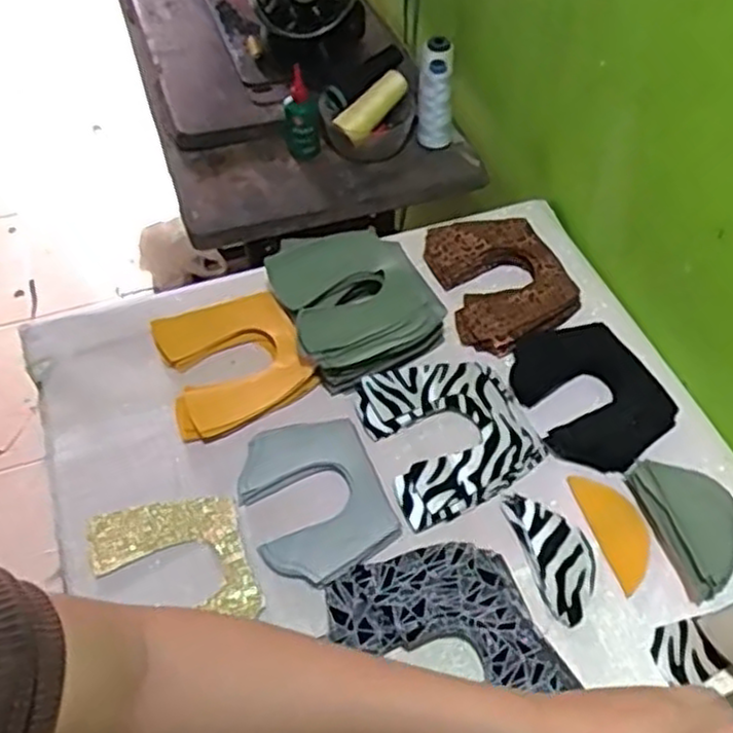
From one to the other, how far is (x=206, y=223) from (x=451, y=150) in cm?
34.1

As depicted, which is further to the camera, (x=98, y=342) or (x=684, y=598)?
(x=98, y=342)

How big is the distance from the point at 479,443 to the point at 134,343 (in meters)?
0.372

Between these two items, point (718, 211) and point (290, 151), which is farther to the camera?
point (290, 151)

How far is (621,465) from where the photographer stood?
27.21 inches

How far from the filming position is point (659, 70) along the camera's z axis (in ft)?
2.182

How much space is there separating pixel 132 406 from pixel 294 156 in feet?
1.360

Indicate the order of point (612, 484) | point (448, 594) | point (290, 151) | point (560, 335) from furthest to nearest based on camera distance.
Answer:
1. point (290, 151)
2. point (560, 335)
3. point (612, 484)
4. point (448, 594)

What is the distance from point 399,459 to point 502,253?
28.6 cm

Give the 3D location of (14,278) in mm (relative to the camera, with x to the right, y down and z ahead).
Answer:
(-868, -220, 1939)

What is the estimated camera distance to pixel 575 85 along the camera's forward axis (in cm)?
81.6

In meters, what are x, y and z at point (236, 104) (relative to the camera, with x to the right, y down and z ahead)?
(-0.174, -0.353, 1.029)

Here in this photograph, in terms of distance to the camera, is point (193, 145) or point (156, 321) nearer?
point (156, 321)

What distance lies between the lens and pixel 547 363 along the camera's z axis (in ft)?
2.486

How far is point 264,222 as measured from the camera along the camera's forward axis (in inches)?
36.54

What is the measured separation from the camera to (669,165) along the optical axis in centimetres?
68.7

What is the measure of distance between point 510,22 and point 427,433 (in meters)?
0.556

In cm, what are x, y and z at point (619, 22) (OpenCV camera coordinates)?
(23.7, -32.3, 69.4)

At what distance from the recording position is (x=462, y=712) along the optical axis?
1.231ft

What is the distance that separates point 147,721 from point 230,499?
0.331 m

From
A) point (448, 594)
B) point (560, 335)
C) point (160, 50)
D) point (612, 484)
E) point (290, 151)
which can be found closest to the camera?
point (448, 594)

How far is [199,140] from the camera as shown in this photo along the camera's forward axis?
1.002m

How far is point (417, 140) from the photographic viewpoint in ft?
3.259
